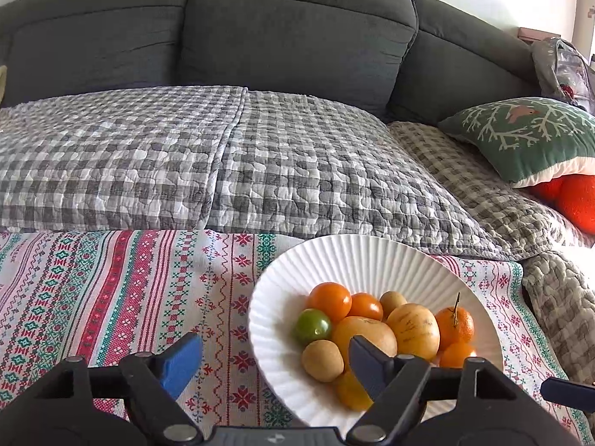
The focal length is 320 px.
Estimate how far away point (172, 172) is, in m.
0.323
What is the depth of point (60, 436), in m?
0.049
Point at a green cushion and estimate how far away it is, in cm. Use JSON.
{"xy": [534, 141], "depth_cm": 36.7}
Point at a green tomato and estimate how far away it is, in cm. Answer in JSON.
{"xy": [314, 325], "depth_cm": 21.3}
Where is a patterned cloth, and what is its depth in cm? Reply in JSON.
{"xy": [25, 302], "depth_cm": 23.4}
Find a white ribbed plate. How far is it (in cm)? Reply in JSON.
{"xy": [367, 264], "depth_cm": 29.0}
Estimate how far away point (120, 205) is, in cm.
30.9
